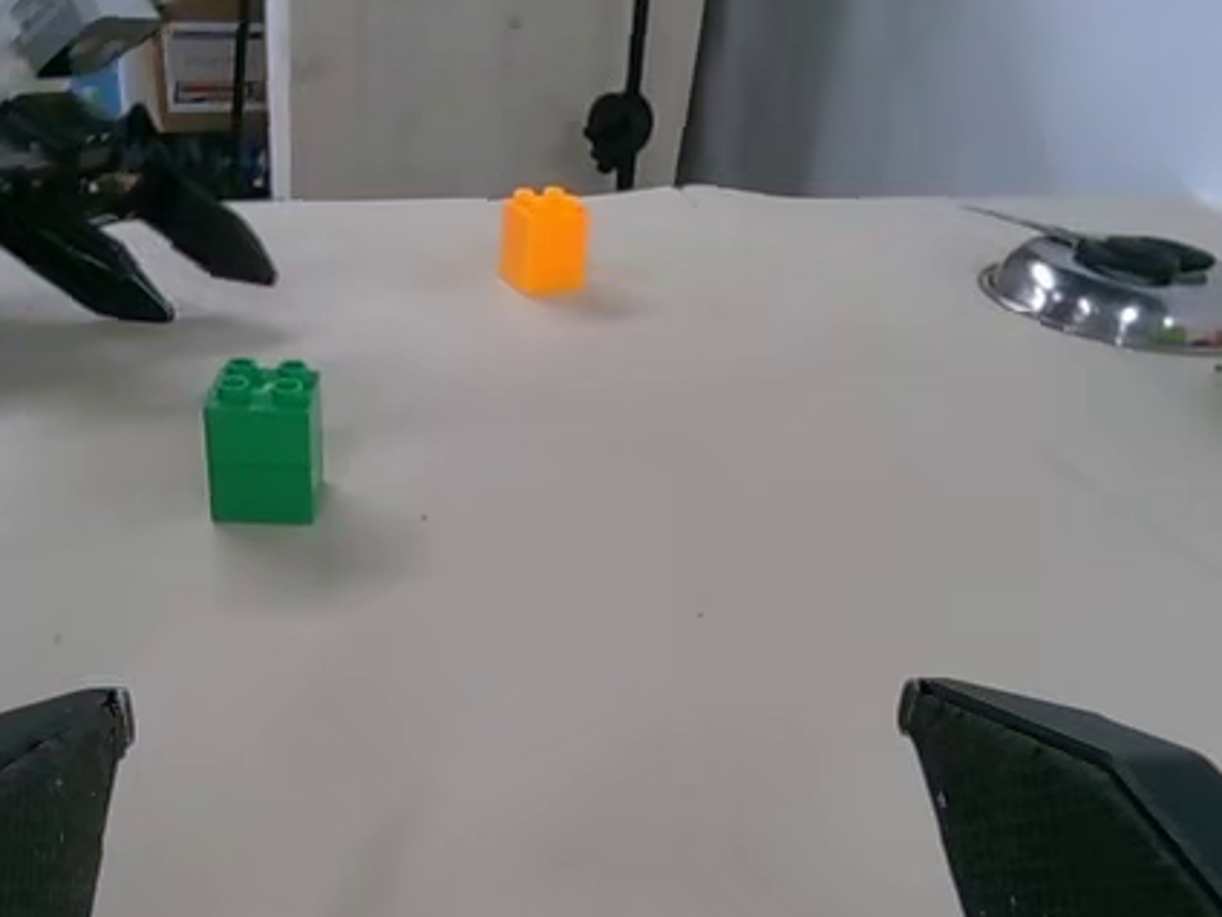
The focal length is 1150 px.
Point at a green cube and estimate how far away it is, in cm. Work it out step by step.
Location: (266, 436)
Endpoints: (263, 364), (263, 523)
Apparent span = 523 - 364 = 159 px
True span ≈ 4.8 cm
Depth = focal length * true span / apparent span = 1150 * 4.8 / 159 = 34.7 cm
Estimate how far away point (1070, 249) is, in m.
0.584
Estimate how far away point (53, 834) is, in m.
0.083
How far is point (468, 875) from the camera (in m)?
0.239
